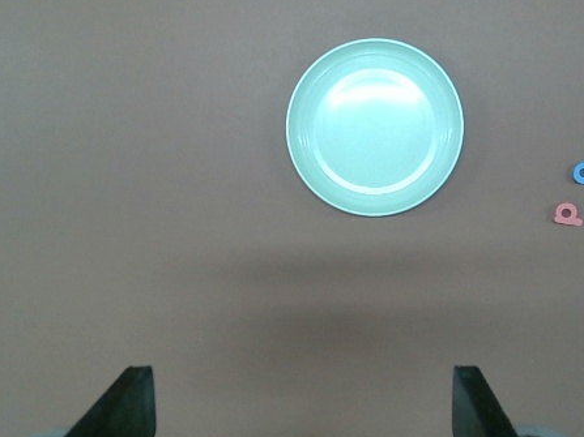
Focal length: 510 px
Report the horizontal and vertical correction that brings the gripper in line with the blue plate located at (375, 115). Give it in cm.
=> right 5.3 cm and up 10.6 cm
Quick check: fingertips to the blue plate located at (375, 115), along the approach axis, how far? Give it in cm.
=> around 42.6 cm
